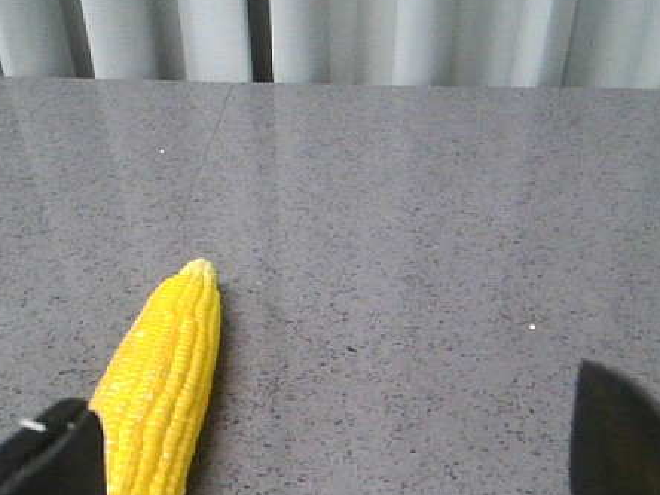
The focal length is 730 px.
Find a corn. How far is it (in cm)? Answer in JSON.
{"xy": [149, 400], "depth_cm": 31.8}
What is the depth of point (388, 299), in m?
0.445
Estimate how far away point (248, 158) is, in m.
0.585
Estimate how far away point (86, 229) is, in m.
0.504
